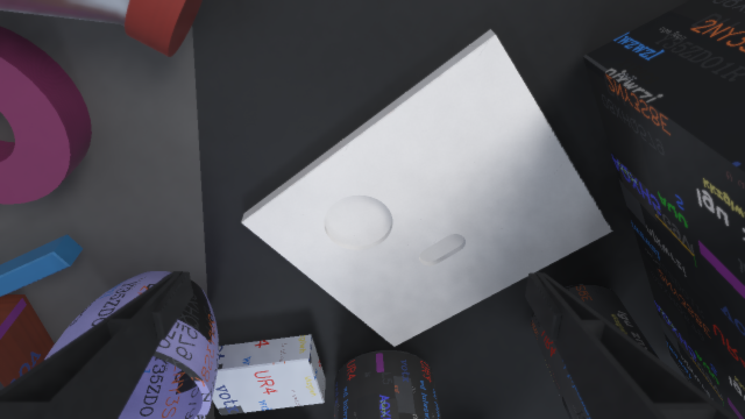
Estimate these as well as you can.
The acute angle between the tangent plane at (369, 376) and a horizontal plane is 90°.
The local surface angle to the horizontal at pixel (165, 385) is 79°.
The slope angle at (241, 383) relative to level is 0°.
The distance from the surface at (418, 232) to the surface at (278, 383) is 13 centimeters.
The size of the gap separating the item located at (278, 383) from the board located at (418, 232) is 4 centimeters.
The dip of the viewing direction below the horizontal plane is 54°.
